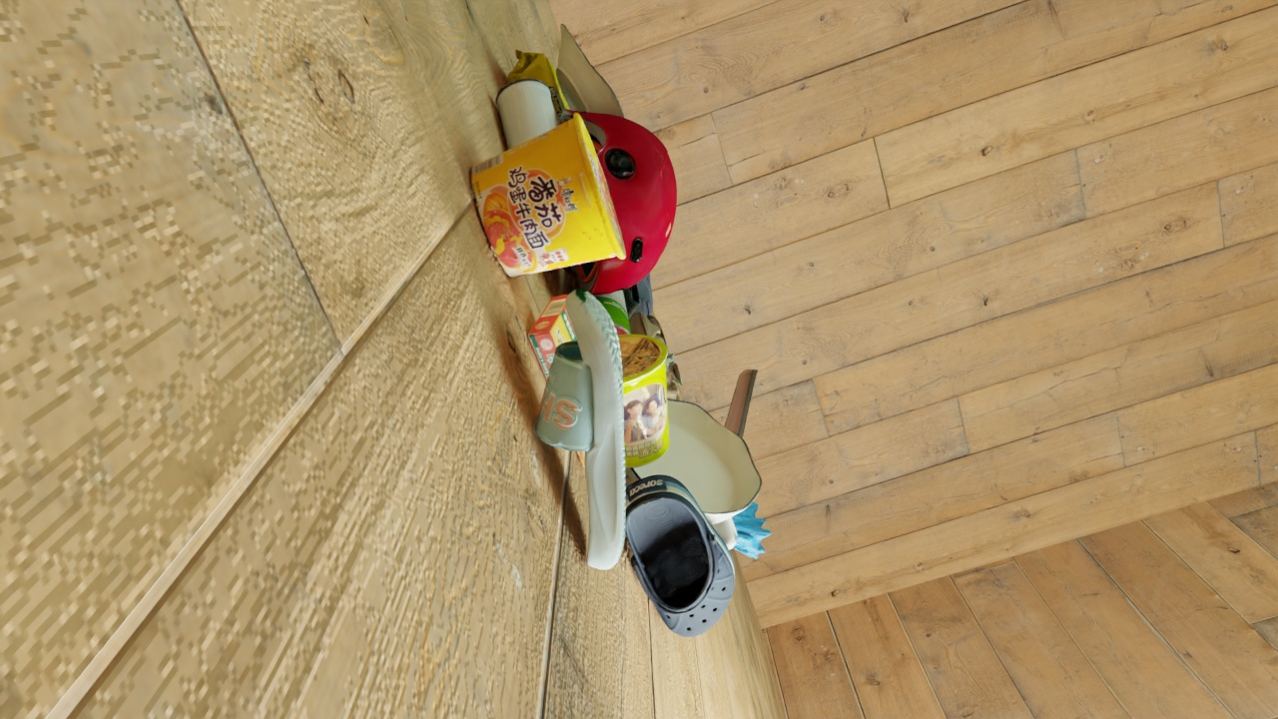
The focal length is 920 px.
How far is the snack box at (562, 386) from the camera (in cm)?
90.3
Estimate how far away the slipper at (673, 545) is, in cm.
103.4
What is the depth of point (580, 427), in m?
0.734
